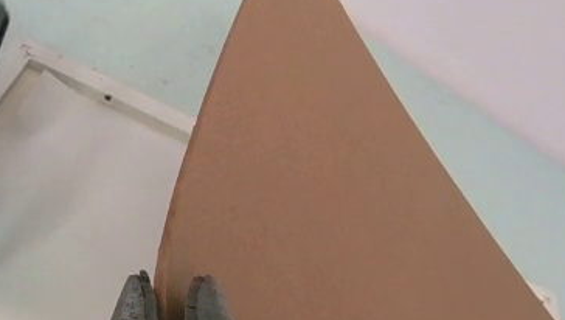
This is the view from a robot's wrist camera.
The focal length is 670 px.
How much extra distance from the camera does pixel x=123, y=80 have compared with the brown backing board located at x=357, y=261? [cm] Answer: 26.9
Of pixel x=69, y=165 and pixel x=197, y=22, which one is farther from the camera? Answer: pixel x=197, y=22
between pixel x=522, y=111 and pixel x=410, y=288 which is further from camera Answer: pixel x=522, y=111
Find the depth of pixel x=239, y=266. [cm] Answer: 17.7
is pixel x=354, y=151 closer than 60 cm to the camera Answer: yes
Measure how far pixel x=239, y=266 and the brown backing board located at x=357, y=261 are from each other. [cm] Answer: 7.4
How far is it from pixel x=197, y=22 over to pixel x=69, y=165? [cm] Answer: 23.5
